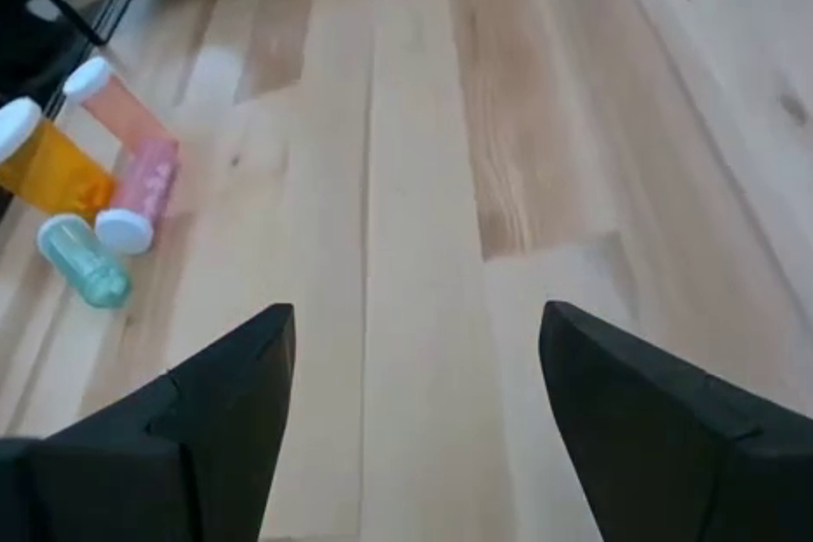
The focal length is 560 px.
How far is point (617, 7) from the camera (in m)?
0.236
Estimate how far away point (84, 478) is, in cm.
4.2
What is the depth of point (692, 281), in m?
0.158
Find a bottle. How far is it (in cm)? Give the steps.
Pixel: (18, 150)
Edge pixels: (17, 194), (68, 137)
Size in the image = √((68 − 17)² + (194 − 137)²) = 76 px
True size ≈ 3.9 cm
Distance from the camera = focal length × true size ÷ size in the image = 560 × 3.9 ÷ 76 = 28.7 cm
